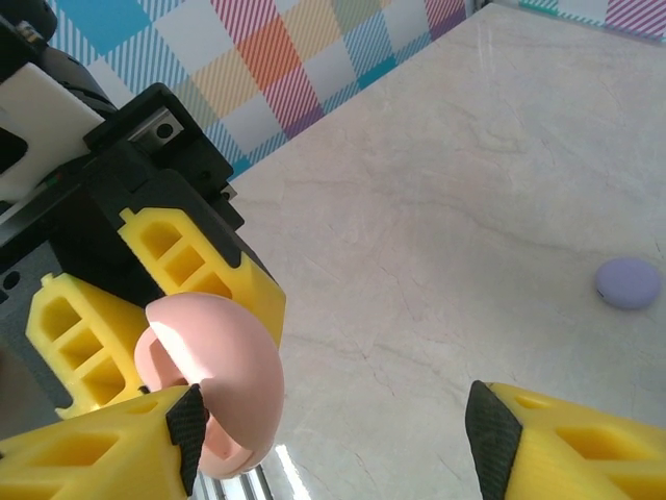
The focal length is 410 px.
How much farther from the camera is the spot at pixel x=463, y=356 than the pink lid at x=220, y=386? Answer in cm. 31.2 centimeters
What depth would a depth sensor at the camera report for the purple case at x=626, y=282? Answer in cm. 37.2 centimeters
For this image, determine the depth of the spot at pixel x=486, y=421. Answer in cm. 8.2 centimeters
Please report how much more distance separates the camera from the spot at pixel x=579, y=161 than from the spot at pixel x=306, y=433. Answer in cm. 6.6 centimeters
